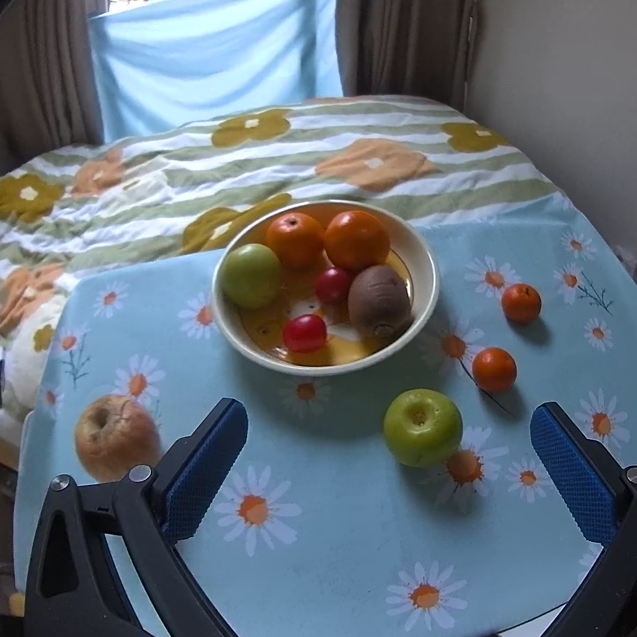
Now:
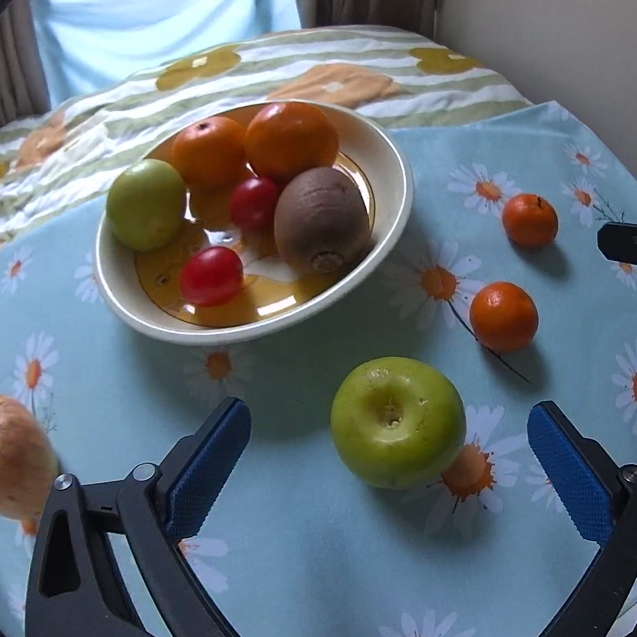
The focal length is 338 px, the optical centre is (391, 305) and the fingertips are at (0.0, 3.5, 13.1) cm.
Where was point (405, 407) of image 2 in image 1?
[428, 414]
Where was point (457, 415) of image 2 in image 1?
[457, 422]
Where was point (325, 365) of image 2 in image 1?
[379, 395]
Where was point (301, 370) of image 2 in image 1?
[362, 397]
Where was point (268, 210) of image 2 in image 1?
[342, 292]
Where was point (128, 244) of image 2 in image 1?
[237, 302]
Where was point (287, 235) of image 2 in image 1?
[358, 311]
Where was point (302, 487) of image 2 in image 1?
[356, 470]
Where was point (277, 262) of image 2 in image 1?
[348, 327]
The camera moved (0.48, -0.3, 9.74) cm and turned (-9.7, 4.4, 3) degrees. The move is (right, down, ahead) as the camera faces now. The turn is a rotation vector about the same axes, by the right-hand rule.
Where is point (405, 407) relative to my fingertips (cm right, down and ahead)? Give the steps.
Match in image 1: (428, 414)
Lens distortion: small
With the camera's turn undone = (428, 414) rotated by (9.7, -4.4, -3) degrees = (405, 352)
Parallax in y = 352 − 407 = -55 px
Pixels from centre = 352 − 305 = 47 px
Depth = (focal length × move down − pixels from centre × move ahead) / parallax = (338 × (-0.3) − 47 × 9.74) / (-55) = (-101.4 − 457.78) / (-55) = -559.18 / (-55) = 10.2 cm
Right of the camera = (x − centre x) × depth / focal length = (405 − 391) × 10.2 / 338 = 0.4 cm
Down from the camera = (y − centre y) × depth / focal length = (407 − 305) × 10.2 / 338 = 3.1 cm
From the fingertips = (right, down, depth) − fingertips = (0.4, 3.1, 10.2) − (0.0, 3.5, 13.1) = (0.4, -0.4, -2.9) cm
Is that point where the fingertips would close? maybe
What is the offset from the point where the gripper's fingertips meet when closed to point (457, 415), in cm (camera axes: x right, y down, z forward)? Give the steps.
Match in image 1: (457, 422)
Lens distortion: too large to triangulate
Estimated depth ≈ 11.2 cm
Right of the camera ≈ 2.3 cm
Down from the camera ≈ 3.8 cm
From the fingertips = (right, down, depth) − fingertips = (2.3, 3.8, 11.2) − (0.0, 3.5, 13.1) = (2.3, 0.3, -1.9) cm
Is that point where the fingertips would close? maybe
